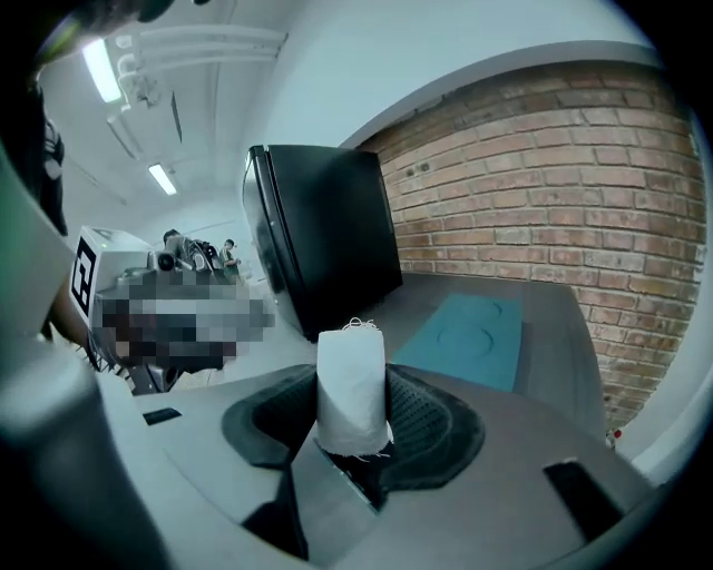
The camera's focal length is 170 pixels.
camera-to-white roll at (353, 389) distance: 7.9cm.
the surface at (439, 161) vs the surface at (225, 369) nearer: The surface at (225, 369).
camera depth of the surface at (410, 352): 21.9cm.
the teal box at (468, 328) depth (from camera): 22.7cm.
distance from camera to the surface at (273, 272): 42.3cm.
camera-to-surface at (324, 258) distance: 40.3cm.
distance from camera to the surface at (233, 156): 222.2cm.
